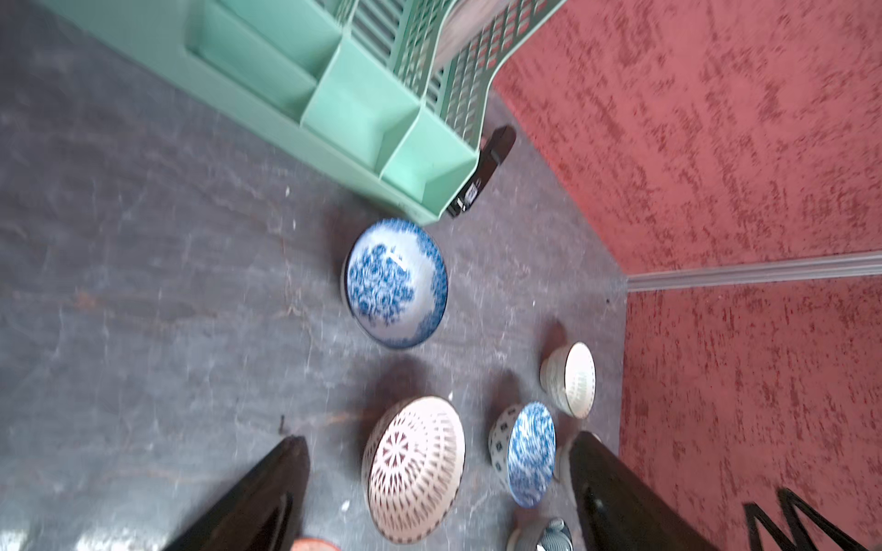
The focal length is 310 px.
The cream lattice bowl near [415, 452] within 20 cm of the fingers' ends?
No
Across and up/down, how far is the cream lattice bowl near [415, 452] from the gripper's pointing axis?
24 mm left / 221 mm down
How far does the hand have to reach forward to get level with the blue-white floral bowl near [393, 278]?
239 mm
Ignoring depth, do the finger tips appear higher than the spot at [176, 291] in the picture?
No
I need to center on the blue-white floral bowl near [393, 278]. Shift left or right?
Left
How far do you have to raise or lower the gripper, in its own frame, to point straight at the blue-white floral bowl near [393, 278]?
70 mm down
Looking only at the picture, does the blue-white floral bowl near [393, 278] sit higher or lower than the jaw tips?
Higher
